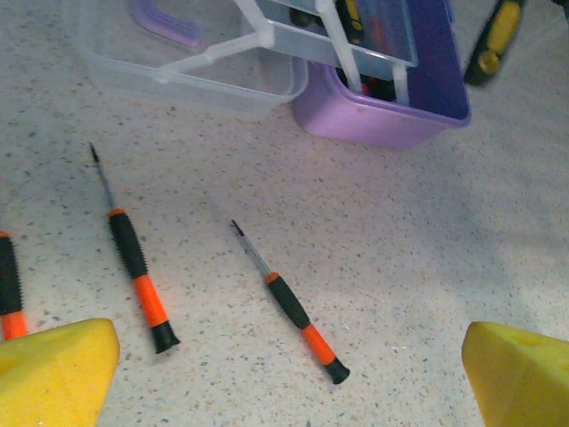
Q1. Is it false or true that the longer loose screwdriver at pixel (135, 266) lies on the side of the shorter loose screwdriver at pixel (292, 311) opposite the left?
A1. False.

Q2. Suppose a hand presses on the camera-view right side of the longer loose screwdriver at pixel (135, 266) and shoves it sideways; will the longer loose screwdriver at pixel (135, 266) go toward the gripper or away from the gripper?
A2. Away from the gripper.

